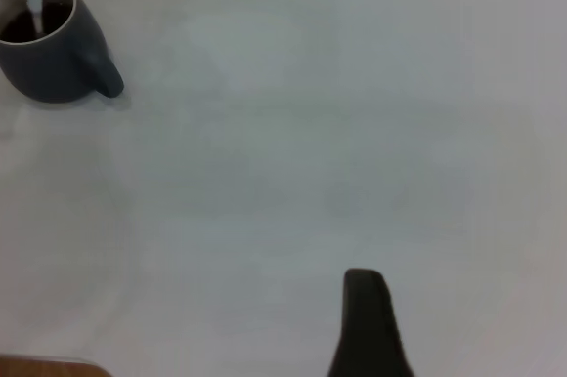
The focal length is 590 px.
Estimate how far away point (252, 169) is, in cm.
52.0
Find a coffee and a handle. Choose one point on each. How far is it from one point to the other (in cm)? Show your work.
Coffee: pixel (19, 30), depth ≈ 53.0 cm
Handle: pixel (102, 73), depth ≈ 52.3 cm
Gap in the image plane ≈ 8.4 cm
Depth gap = 53.0 - 52.3 = 0.7 cm
Total distance = √(gap in the image plane² + depth gap²) = √(8.4² + 0.7²) = 8.4 cm
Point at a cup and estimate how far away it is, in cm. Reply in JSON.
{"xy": [65, 64], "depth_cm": 51.0}
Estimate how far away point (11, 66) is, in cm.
50.6
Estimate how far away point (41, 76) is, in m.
0.514
